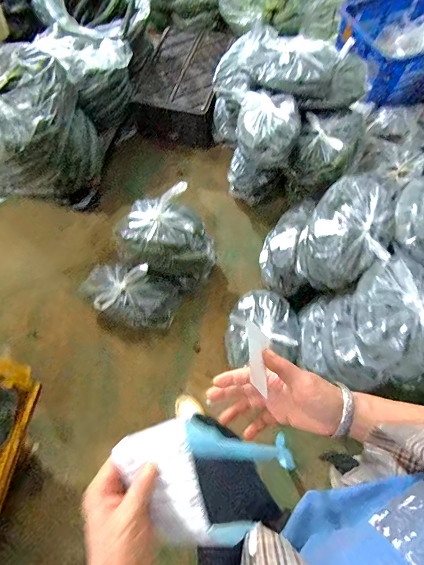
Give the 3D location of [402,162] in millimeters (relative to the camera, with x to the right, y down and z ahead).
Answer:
(813, -515, 1405)

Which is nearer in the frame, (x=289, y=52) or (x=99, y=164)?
(x=289, y=52)

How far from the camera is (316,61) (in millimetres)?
1178

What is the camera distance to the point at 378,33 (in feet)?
5.34

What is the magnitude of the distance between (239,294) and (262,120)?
683mm

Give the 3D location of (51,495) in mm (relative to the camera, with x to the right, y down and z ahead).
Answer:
(-549, 732, 1126)

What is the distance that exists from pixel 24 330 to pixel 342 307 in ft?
3.91

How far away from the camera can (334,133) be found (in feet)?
3.99

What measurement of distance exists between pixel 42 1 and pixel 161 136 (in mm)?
697

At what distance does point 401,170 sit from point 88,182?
4.435 feet

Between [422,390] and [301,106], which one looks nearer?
[422,390]

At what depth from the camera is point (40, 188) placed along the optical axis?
1.37 metres

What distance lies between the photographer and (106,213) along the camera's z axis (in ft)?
5.17

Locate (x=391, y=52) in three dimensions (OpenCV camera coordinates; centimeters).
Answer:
(93.2, -119.4, 170.6)

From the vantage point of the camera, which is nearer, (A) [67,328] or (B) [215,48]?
(A) [67,328]

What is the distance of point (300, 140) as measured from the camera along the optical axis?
1.20 meters

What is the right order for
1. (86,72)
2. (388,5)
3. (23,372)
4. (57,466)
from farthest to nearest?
(388,5) → (86,72) → (57,466) → (23,372)

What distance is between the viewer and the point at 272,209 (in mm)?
1488

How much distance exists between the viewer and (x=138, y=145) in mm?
1633

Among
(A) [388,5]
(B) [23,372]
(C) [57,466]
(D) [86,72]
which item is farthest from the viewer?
(A) [388,5]

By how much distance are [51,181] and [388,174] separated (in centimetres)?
141.6

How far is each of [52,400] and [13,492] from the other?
0.952 ft

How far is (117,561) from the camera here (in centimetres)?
28.7
